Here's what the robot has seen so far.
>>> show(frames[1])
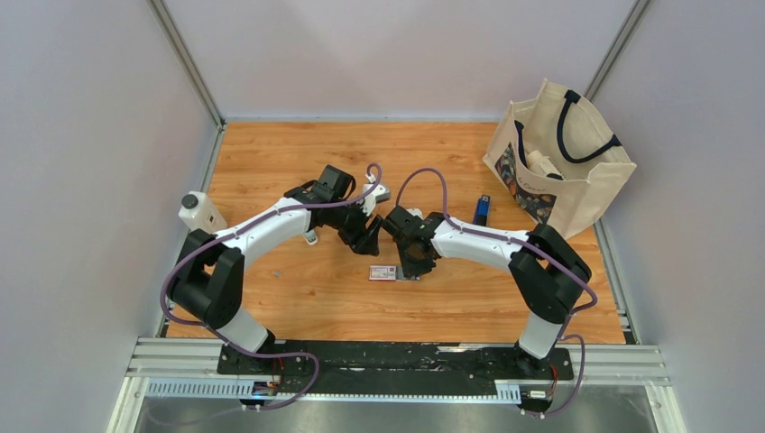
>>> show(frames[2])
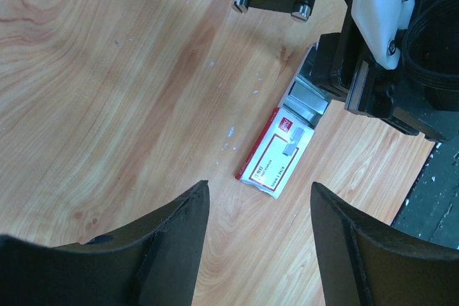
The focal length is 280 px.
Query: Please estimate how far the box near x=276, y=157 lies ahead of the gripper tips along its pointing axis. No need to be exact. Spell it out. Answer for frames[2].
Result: Six centimetres
